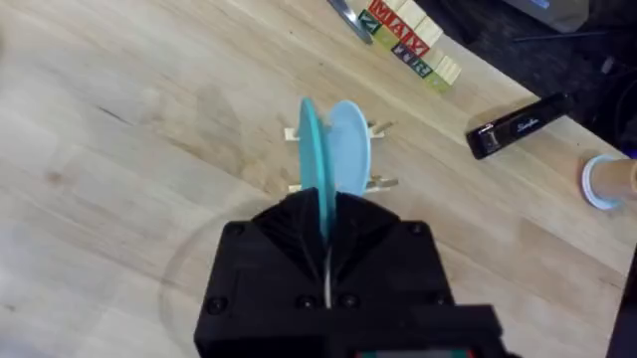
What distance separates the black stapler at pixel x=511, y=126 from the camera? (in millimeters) 454 mm
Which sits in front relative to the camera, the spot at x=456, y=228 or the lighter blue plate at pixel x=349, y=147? the lighter blue plate at pixel x=349, y=147
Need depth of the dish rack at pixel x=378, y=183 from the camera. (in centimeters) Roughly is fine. 44 cm
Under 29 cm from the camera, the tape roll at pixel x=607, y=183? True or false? false
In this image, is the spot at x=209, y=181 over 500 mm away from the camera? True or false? false
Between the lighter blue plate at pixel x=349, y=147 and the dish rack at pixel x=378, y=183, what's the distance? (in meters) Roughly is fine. 0.09 m
